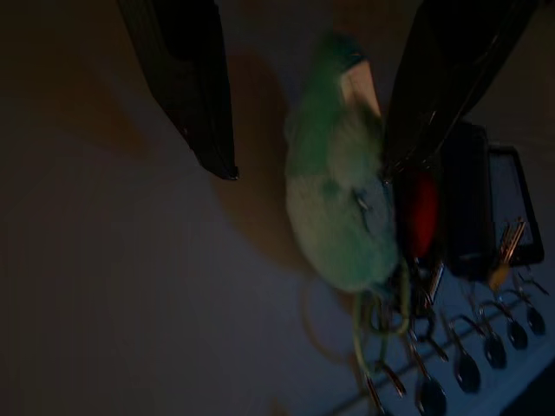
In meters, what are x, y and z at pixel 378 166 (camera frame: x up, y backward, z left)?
(0.014, -0.101, -0.029)

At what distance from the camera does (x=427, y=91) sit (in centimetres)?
7.6

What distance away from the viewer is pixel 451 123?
0.078 m

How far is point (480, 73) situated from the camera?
67 mm

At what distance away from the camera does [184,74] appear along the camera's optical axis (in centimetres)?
6.9

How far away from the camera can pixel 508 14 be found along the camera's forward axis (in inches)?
2.42

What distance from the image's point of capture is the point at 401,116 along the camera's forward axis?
0.090 m

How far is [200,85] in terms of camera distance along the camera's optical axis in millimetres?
71

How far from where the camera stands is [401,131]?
0.299ft

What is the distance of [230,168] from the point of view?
10.0 cm

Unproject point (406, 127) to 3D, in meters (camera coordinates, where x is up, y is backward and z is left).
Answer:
(0.022, -0.088, -0.033)
